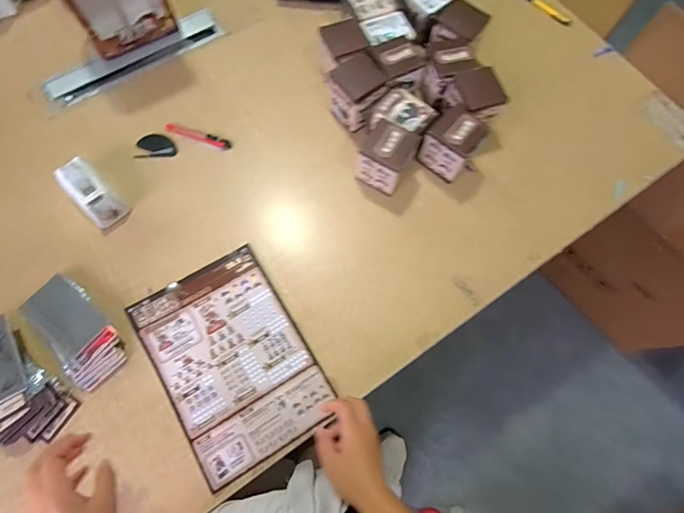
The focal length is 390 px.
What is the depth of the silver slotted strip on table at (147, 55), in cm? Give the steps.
Edge pixels: (47, 98), (215, 21)
Real size parallel to the image plane ≈ 34.9 cm
Size in the image = √((215 - 47)² + (98 - 21)²) = 185 px
Depth = focal length × real size / size in the image = 390 × 34.9 / 185 = 73.6 cm
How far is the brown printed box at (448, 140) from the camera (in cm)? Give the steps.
Edge pixels: (470, 112), (431, 171)
Real size parallel to the image plane ≈ 11.8 cm
Size in the image = √((470 - 431)² + (171 - 112)²) = 71 px
Depth = focal length × real size / size in the image = 390 × 11.8 / 71 = 64.8 cm
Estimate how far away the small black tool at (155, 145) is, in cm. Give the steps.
Edge pixels: (135, 146), (176, 145)
Real size parallel to the image plane ≈ 7.1 cm
Size in the image = √((176 - 135)² + (146 - 145)²) = 41 px
Depth = focal length × real size / size in the image = 390 × 7.1 / 41 = 67.5 cm
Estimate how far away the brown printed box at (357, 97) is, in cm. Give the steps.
Edge pixels: (328, 73), (366, 122)
Real size parallel to the image plane ≈ 10.7 cm
Size in the image = √((366 - 328)² + (122 - 73)²) = 62 px
Depth = focal length × real size / size in the image = 390 × 10.7 / 62 = 67.3 cm
